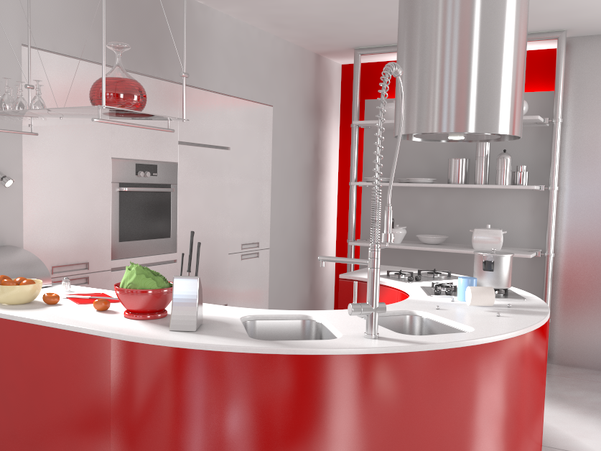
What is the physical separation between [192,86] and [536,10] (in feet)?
7.76

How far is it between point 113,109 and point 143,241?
72.2 inches

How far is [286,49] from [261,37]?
1.31 feet

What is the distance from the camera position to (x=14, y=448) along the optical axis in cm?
234

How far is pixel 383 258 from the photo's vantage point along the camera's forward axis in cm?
589

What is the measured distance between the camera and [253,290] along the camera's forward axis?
16.7 ft

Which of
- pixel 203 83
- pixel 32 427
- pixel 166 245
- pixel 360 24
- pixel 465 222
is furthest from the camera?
pixel 465 222

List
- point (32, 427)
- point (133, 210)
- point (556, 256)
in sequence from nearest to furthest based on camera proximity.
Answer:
point (32, 427) < point (133, 210) < point (556, 256)

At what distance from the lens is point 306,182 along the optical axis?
5810 mm

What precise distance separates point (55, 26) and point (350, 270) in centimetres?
326

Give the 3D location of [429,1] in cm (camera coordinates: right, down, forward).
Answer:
(61, -106, 306)

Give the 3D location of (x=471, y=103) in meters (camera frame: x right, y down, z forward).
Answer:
(0.80, -0.57, 3.00)

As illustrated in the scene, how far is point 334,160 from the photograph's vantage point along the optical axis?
20.7 feet

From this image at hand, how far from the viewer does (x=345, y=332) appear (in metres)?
2.17

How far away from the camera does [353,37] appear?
5.22m

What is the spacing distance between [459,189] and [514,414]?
11.3ft

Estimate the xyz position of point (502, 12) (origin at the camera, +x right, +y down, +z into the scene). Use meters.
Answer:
(0.94, -0.99, 3.00)

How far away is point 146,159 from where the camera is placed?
12.9ft

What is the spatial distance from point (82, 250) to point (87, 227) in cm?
14

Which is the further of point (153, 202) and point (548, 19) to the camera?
point (548, 19)

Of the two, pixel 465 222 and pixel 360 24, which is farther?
pixel 465 222

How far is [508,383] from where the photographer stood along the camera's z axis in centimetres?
226

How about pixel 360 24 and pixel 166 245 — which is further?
pixel 360 24
